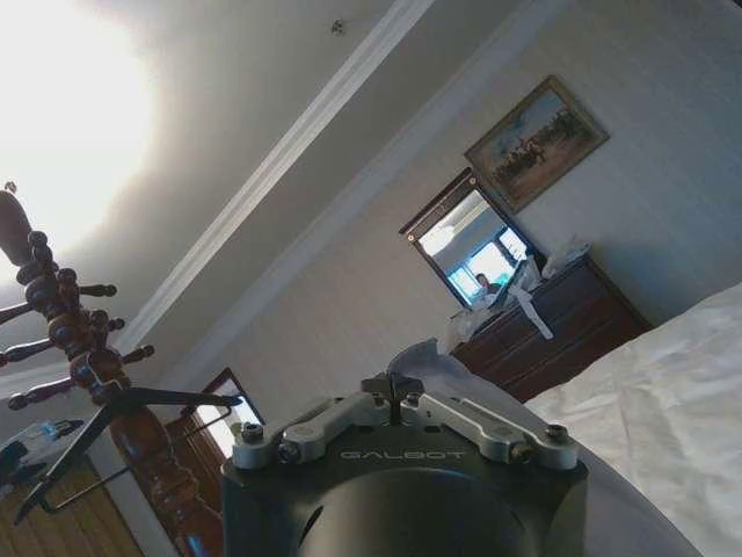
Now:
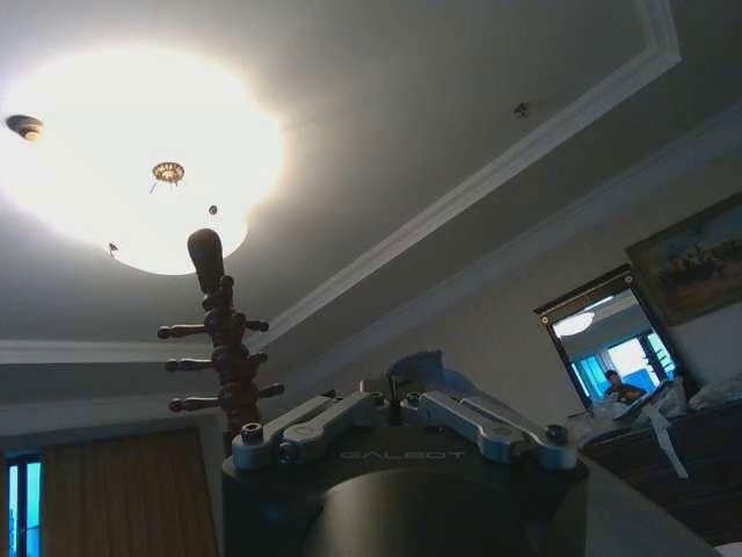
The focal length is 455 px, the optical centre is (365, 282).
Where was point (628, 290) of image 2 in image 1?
[475, 191]
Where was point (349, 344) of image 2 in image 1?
[231, 315]
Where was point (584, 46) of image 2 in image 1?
out of view
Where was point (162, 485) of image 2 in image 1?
[64, 528]
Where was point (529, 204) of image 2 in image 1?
[370, 129]
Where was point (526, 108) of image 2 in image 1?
[342, 25]
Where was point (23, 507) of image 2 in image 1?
out of view
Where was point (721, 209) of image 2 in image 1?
[531, 101]
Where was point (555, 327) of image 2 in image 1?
[423, 244]
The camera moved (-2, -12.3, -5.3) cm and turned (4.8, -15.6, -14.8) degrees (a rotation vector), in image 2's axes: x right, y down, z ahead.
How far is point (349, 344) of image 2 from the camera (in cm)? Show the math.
In image 1: (231, 315)
Lens distortion: small
With the camera's turn undone = (231, 315) rotated by (-4.8, 15.6, 14.8) degrees = (348, 333)
Shift in y = 333 − 344 = -11 px
Pixels from centre = 333 − 282 = 51 px
Depth = (focal length × move down − pixels from centre × move ahead) ÷ shift = (455 × (-12.3) − 51 × (-5.3)) ÷ (-11) = (-5596.5 − (-270.3)) ÷ (-11) = -5326.2 ÷ (-11) = 484.2 cm
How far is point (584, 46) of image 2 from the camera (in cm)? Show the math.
In image 1: out of view, so can't triangulate
Depth by eye ≈ 220.3 cm
